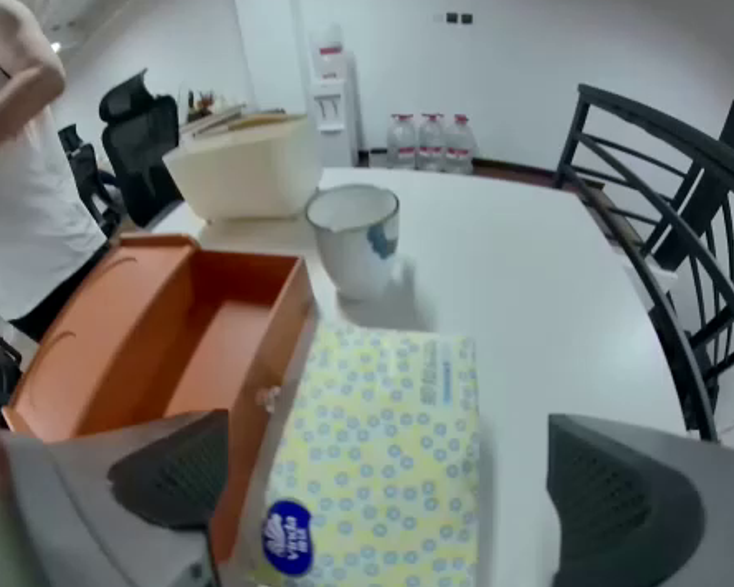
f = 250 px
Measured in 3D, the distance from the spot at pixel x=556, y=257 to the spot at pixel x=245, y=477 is 1.3 feet.
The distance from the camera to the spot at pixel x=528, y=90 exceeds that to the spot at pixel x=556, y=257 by 4.2 feet.
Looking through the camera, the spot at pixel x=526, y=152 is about 6.4 feet away.
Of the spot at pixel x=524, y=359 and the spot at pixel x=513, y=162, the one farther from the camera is the spot at pixel x=513, y=162.
